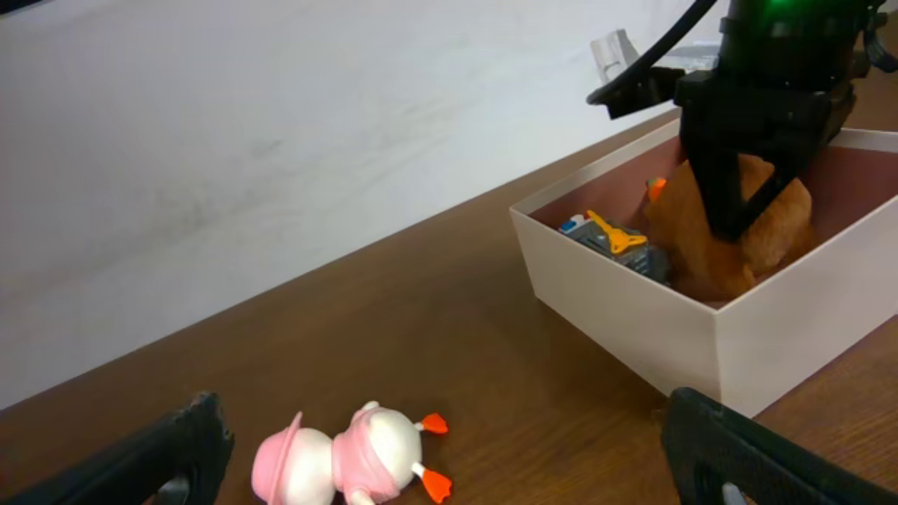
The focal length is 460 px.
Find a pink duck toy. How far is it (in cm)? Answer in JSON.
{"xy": [362, 465], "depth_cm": 26.9}
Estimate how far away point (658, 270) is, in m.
0.327
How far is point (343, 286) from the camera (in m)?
0.555
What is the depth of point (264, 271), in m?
0.611
